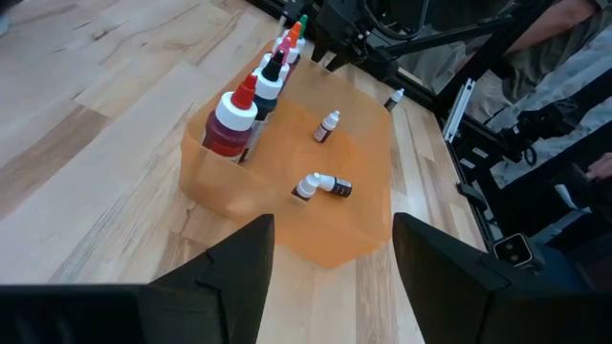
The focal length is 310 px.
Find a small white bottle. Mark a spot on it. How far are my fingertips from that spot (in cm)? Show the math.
Where the fingertips would meet: pixel (336, 229), depth ≈ 11.0 cm
Small white bottle: pixel (326, 127), depth ≈ 40.5 cm
Ahead = object depth - fingertip depth = 40.5 - 11.0 = 29.5 cm
Right of the fingertips ≈ 1.4 cm
Down from the fingertips ≈ -8.1 cm
Total distance = √(ahead² + right² + down²) = √(29.5² + 1.4² + (-8.1)²) = 30.6 cm
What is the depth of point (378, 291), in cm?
30.2
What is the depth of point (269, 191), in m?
0.234
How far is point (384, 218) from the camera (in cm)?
27.2
